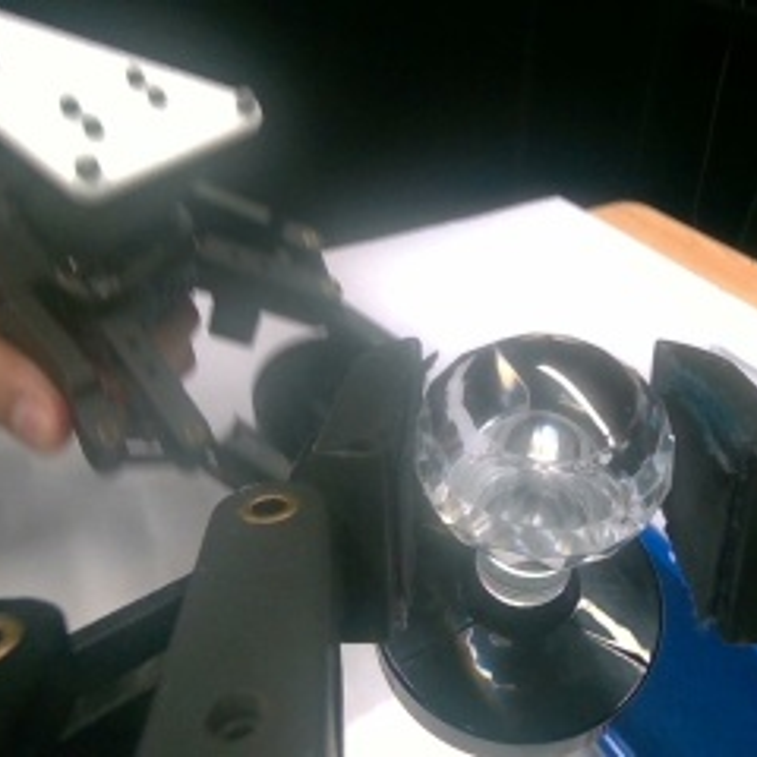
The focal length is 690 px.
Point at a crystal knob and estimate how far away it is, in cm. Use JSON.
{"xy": [544, 433], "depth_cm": 8.4}
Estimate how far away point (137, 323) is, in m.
0.205
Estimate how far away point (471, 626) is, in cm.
10.9
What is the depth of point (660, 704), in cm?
23.9
